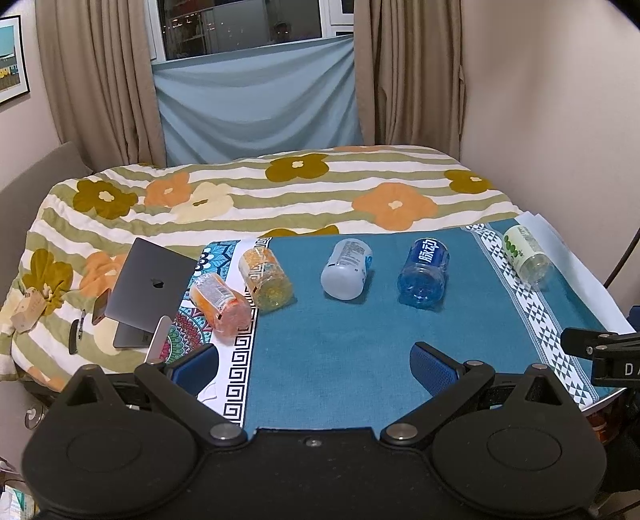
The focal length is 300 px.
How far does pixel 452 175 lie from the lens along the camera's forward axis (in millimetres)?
1021

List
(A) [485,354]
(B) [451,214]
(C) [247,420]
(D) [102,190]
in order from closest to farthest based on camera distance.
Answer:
1. (C) [247,420]
2. (A) [485,354]
3. (B) [451,214]
4. (D) [102,190]

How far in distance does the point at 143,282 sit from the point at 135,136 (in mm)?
1118

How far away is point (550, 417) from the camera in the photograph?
0.173 ft

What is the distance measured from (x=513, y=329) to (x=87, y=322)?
3.169 ft

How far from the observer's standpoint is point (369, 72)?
113.7 cm

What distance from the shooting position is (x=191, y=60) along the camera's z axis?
1121 millimetres

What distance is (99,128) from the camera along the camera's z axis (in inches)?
43.83

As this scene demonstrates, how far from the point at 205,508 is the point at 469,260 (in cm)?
50.9

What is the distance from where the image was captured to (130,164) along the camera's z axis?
4.309ft

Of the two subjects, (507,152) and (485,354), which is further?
(507,152)

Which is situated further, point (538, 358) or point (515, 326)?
point (515, 326)

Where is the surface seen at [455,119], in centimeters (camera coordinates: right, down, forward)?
(68.1, -76.9, 117.8)

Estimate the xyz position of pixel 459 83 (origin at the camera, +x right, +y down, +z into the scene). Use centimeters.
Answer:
(67.3, -89.6, 104.0)

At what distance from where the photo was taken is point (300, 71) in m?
1.23

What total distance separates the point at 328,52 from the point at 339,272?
1.37m

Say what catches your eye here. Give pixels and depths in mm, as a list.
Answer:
- grey laptop (150, 292): 632 mm
- teal cloth (331, 339): 370 mm
- flowered bedspread (279, 187): 1046 mm

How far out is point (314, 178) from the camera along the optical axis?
106.6 centimetres
